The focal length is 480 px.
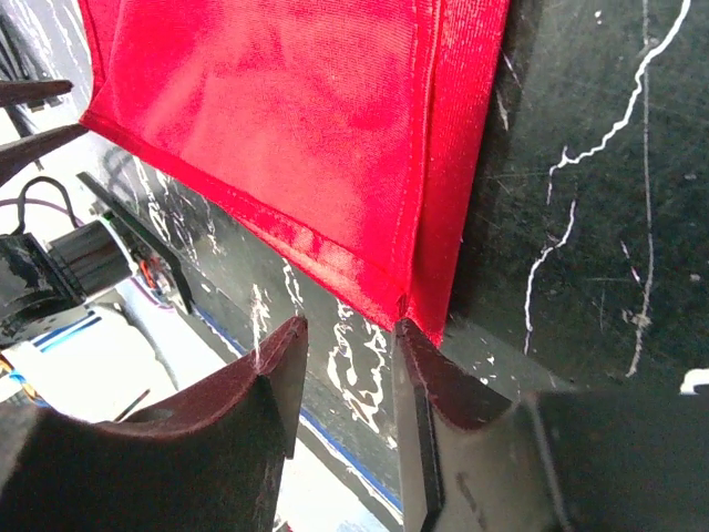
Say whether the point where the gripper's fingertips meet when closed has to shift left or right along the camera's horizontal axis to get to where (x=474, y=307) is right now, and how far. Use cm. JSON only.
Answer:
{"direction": "right", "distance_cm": 4.0}

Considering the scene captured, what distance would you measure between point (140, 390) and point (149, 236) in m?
0.479

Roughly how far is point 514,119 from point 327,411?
24.6 cm

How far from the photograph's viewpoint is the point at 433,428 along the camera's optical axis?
7.0cm

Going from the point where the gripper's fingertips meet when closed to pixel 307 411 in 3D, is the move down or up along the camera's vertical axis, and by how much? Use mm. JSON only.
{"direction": "down", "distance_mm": 86}

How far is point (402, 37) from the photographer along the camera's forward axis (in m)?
0.112

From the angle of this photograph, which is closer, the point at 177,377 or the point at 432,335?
the point at 432,335

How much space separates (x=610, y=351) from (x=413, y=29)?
9.1 cm

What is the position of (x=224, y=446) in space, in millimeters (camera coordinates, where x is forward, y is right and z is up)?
(68, -18, -26)

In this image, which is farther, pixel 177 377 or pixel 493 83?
pixel 177 377

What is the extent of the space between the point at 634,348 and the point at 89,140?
0.426 m

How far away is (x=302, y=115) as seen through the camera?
15.5 cm

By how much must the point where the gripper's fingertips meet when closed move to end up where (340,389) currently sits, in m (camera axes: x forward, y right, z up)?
(0.119, -0.005, -0.050)

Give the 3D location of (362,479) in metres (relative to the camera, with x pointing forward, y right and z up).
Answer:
(0.322, 0.006, -0.144)

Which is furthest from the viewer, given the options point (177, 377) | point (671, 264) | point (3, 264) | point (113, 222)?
point (177, 377)

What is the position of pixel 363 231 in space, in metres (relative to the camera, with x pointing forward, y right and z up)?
(0.158, 0.003, 0.011)

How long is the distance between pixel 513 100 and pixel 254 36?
0.091m

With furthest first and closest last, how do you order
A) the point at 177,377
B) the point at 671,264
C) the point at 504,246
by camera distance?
the point at 177,377 → the point at 504,246 → the point at 671,264

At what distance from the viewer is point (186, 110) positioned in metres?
0.206

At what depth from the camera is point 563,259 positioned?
114 mm

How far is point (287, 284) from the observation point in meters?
0.247

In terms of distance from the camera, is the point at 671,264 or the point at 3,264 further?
the point at 3,264

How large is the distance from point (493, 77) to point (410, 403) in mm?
71

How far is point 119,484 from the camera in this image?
47 millimetres

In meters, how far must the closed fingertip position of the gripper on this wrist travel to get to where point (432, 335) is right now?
0.031

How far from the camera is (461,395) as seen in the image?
8.3 centimetres

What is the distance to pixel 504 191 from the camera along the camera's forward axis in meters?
0.117
